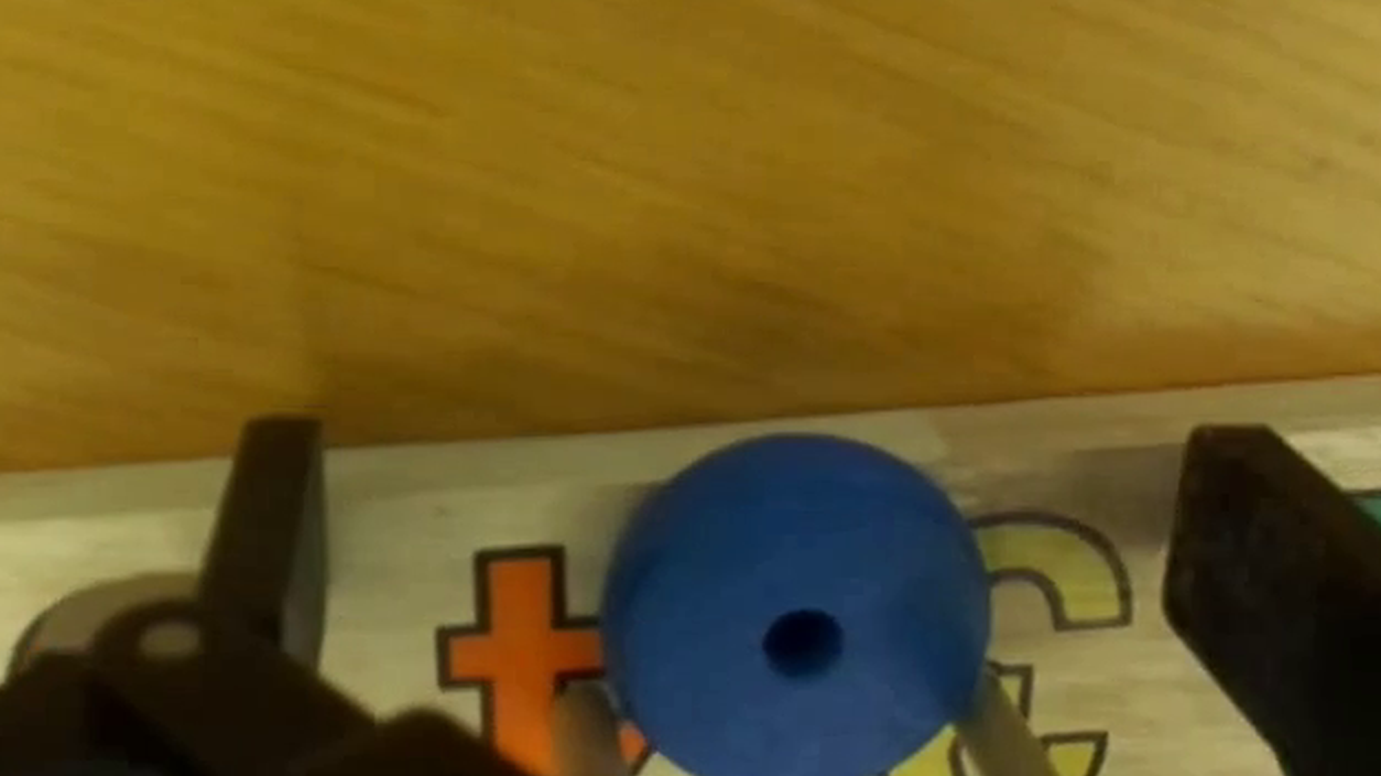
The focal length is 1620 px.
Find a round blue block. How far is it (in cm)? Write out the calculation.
Location: (791, 587)
Edge pixels: (602, 616), (987, 616)
Size in pixels = 987 - 602 = 385 px
Real size: about 3.8 cm
Depth = focal length * real size / size in pixels = 1620 * 3.8 / 385 = 16.0 cm
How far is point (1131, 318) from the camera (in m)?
0.170
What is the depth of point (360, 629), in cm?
16.8
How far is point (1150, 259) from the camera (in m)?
0.167
